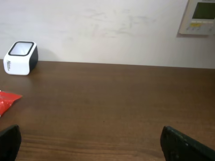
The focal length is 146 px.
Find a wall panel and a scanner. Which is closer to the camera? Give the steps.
Wall panel: at (207, 15), depth ≈ 54.5 cm
Scanner: at (20, 58), depth ≈ 48.9 cm
Depths: 48.9 < 54.5
Answer: scanner
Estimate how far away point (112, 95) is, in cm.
42.7
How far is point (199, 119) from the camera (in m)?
0.353
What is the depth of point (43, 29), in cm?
57.3
